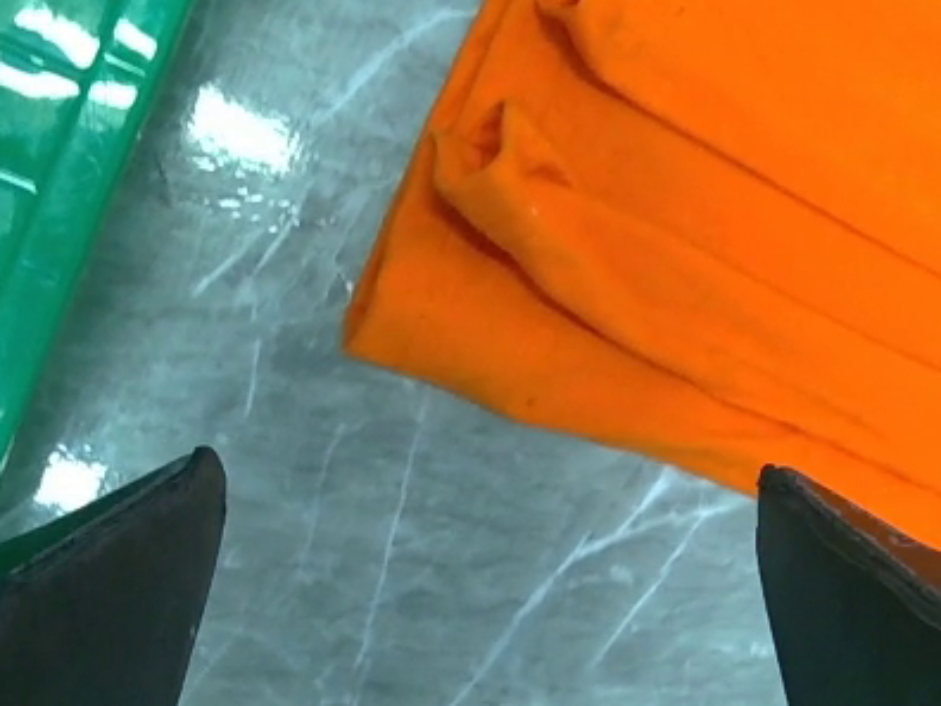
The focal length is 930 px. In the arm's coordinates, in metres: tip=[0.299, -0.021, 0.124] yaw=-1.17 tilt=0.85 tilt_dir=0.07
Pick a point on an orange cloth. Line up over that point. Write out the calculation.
Orange cloth: at (809, 174)
Going straight down, the gripper lands at: (364, 399)
Offset right in the picture: about 0.134 m
Offset up in the picture: about 0.066 m
Picture right, in the arm's axes = (cos(yaw), sin(yaw)) = (cos(-1.17), sin(-1.17)) = (0.390, -0.921)
Picture up, in the arm's axes = (-sin(yaw), cos(yaw)) = (0.921, 0.390)
Move = offset right * picture right + offset up * picture up = 0.134 * (0.390, -0.921) + 0.066 * (0.921, 0.390) = (0.113, -0.098) m
New position = tip + move = (0.299, -0.021) + (0.113, -0.098) = (0.412, -0.119) m
Length of the move = sqrt(0.113^2 + (-0.098)^2) = 0.150 m
Lined up already (within 0.02 m)? 0.150 >= 0.02, so no
